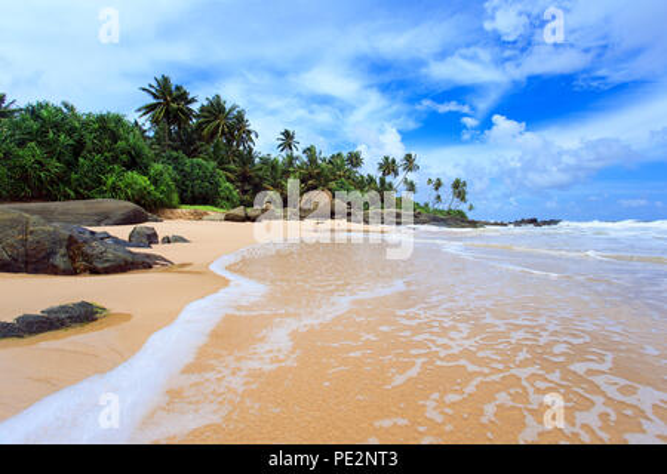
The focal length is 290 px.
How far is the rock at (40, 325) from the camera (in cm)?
214.6
